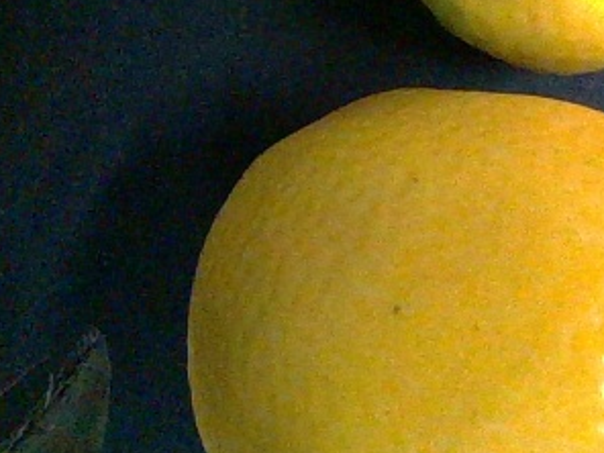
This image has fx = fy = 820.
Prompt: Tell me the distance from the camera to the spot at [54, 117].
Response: Roughly 0.145 metres from the viewpoint.

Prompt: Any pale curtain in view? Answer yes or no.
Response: no

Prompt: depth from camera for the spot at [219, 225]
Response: I'd estimate 0.105 metres.

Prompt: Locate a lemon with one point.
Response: [517, 366]

